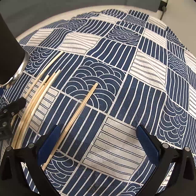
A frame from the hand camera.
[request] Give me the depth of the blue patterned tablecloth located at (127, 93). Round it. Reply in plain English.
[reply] I'd say 0.13 meters.
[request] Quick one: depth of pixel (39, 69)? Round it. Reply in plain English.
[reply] About 0.15 meters from the camera.
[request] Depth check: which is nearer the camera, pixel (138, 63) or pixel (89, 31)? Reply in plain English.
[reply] That would be pixel (138, 63).
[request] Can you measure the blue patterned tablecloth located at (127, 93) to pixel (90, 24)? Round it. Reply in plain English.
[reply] They're about 0.22 meters apart.
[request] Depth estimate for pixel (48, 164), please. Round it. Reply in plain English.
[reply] Looks like 0.10 meters.
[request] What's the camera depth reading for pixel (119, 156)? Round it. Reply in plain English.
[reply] It's about 0.10 meters away.
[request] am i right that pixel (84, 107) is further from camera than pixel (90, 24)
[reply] No.
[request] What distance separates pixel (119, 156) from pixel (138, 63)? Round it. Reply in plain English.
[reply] Straight line: 0.15 meters.
